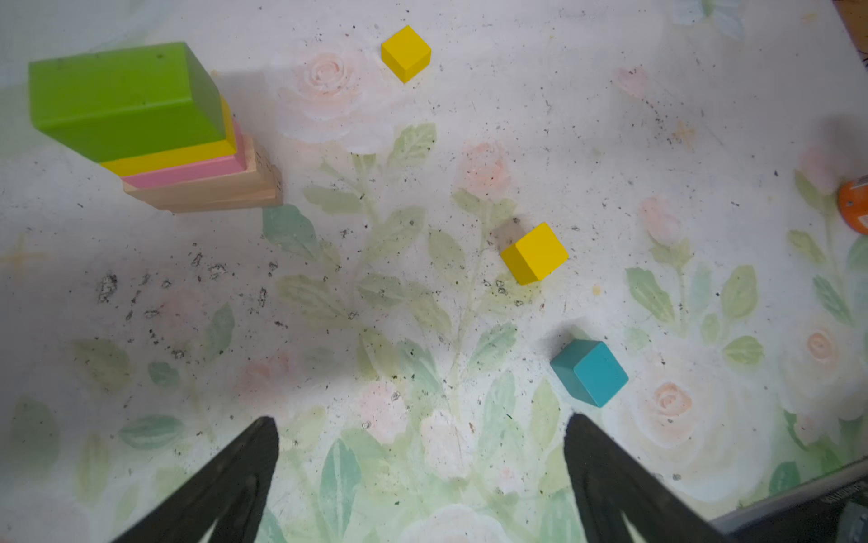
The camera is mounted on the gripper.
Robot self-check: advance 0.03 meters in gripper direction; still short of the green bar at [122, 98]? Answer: yep
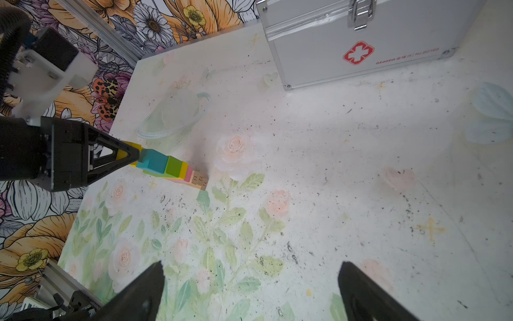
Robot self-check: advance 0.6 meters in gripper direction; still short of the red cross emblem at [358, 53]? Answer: nope
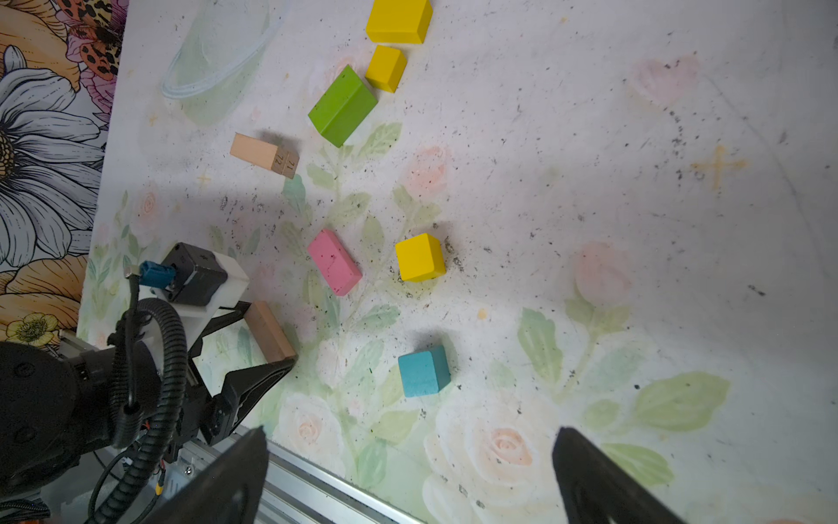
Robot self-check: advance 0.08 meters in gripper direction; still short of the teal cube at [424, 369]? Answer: yep
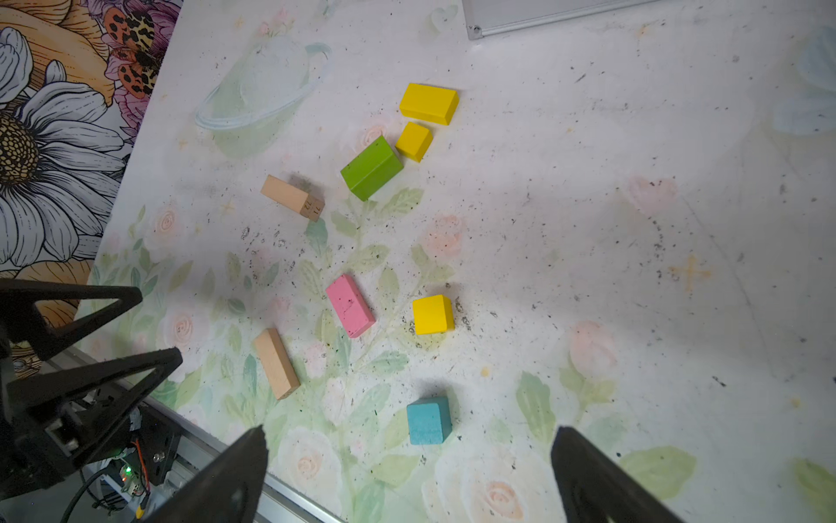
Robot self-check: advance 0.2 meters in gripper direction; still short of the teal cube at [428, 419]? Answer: nope
